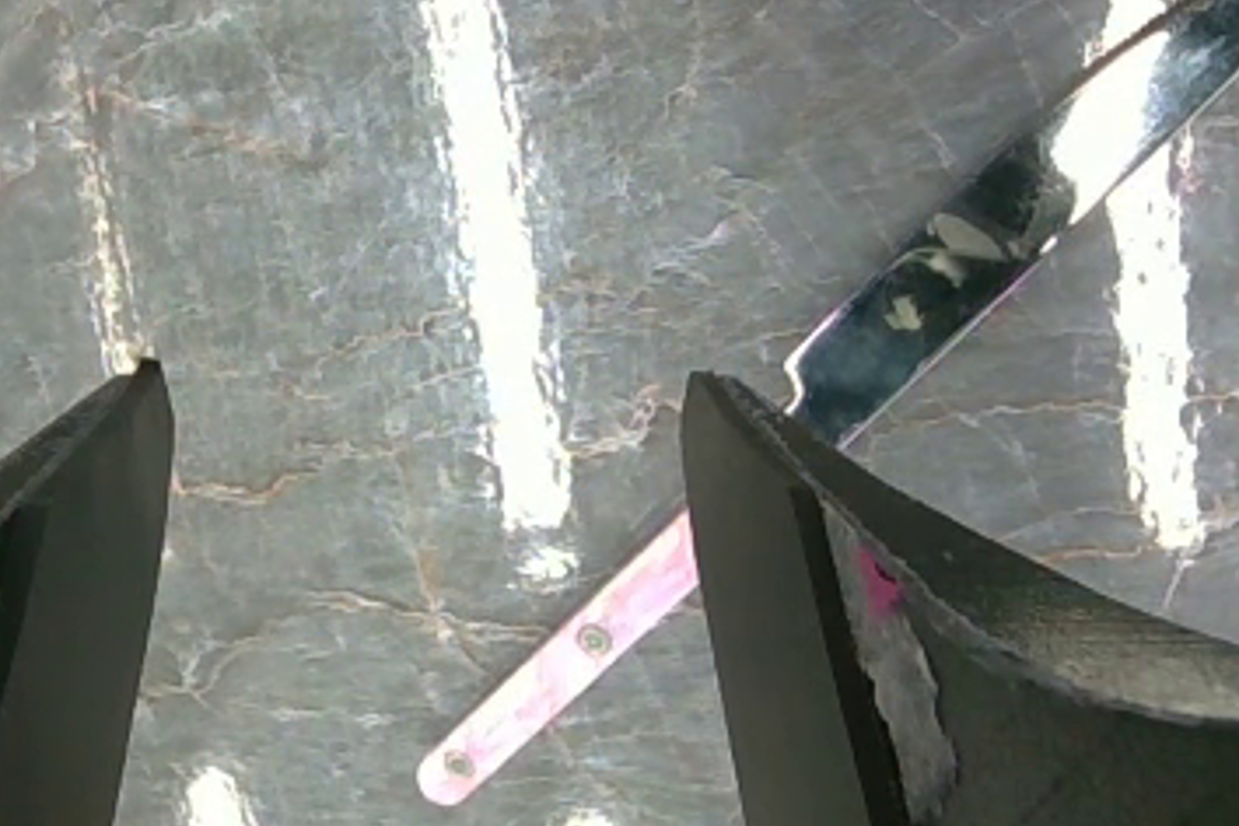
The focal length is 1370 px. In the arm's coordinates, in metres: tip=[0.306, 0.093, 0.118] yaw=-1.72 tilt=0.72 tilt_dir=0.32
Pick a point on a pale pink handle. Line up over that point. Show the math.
Pale pink handle: pixel (652, 582)
Going straight down, the gripper lands at: (651, 205)
Gap right in the picture ~ 0.002 m
Gap up in the picture ~ -0.075 m
Picture right, in the arm's axes = (cos(yaw), sin(yaw)) = (cos(-1.72), sin(-1.72)) = (-0.149, -0.989)
Picture up, in the arm's axes = (-sin(yaw), cos(yaw)) = (0.989, -0.149)
Move = gap right * picture right + gap up * picture up = 0.002 * (-0.149, -0.989) + (-0.075) * (0.989, -0.149) = (-0.074, 0.009) m
Target = tip + move = (0.306, 0.093) + (-0.074, 0.009) = (0.232, 0.102) m
Length of the move = sqrt((-0.074)**2 + 0.009**2) = 0.075 m
Lined up before moving (within 0.02 m)? 0.075 >= 0.02, so no
